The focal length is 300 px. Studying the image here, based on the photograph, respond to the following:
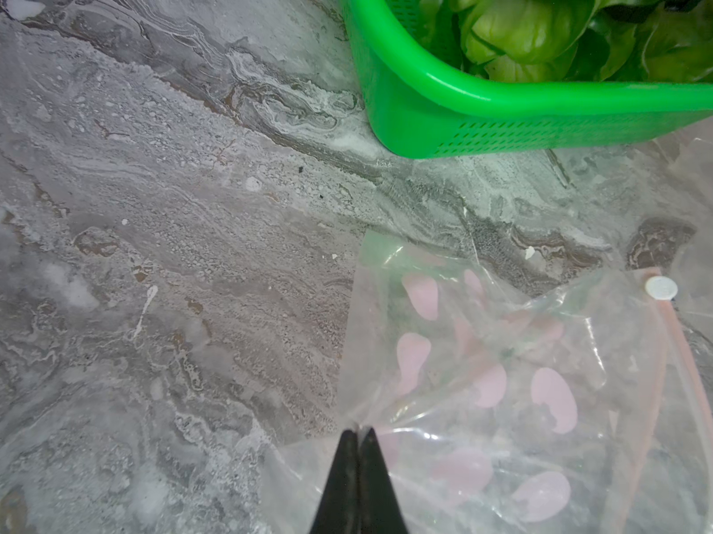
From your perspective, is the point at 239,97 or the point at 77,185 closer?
the point at 77,185

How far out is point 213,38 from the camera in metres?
0.222

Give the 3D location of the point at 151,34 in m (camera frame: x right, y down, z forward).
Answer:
(-0.141, -0.150, 0.212)

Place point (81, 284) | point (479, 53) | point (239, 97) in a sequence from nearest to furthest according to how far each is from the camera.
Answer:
point (81, 284)
point (479, 53)
point (239, 97)

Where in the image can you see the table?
[126, 231]

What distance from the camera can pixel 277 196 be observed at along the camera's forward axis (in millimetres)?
202

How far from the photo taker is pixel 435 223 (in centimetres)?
22.4

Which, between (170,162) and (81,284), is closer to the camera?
(81,284)

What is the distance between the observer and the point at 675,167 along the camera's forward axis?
0.302 m

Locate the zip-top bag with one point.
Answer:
(497, 369)

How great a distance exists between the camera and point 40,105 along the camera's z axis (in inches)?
7.30

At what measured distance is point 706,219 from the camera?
293 millimetres

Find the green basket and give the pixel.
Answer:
(497, 124)

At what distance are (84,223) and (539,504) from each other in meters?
0.313

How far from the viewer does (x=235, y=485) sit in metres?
0.157

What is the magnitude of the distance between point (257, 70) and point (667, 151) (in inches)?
15.87

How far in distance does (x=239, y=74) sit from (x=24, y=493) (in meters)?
0.251

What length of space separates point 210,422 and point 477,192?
0.772ft

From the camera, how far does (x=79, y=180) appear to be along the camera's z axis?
0.179 metres

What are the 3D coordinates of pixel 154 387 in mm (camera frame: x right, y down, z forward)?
(-108, 61, 161)
